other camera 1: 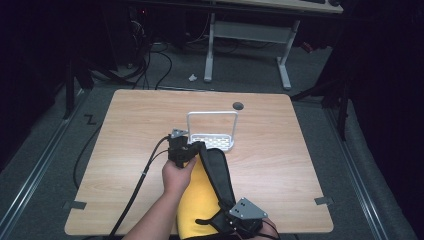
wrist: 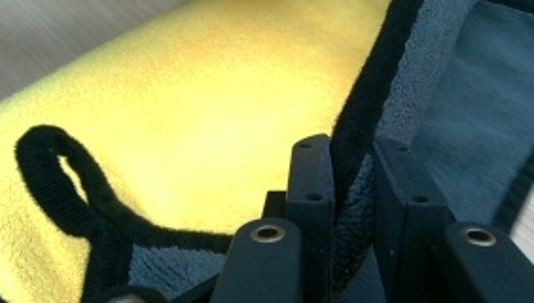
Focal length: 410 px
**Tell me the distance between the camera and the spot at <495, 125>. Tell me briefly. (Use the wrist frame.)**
The depth of the spot at <495, 125> is 183 millimetres.

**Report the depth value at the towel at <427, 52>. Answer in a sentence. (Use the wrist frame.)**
The towel at <427, 52> lies at roughly 158 millimetres from the camera.

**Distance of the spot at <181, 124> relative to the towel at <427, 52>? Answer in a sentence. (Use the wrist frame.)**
The distance of the towel at <427, 52> from the spot at <181, 124> is about 104 millimetres.

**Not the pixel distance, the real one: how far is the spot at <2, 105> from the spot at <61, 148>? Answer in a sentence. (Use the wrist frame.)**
The Euclidean distance from the spot at <2, 105> to the spot at <61, 148> measures 41 millimetres.

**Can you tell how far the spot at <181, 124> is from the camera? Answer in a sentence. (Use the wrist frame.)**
The camera sees the spot at <181, 124> at a depth of 176 millimetres.

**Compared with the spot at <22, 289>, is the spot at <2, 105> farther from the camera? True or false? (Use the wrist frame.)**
True

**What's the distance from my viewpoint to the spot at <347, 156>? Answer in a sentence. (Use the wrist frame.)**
The distance between the lens and the spot at <347, 156> is 111 millimetres.

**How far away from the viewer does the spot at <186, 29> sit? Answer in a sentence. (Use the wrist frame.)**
The camera is separated from the spot at <186, 29> by 212 millimetres.

